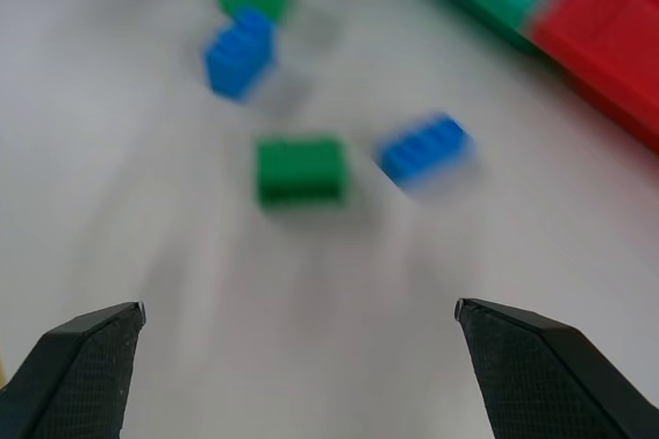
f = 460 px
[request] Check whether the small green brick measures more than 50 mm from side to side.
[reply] No
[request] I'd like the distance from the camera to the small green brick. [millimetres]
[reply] 164
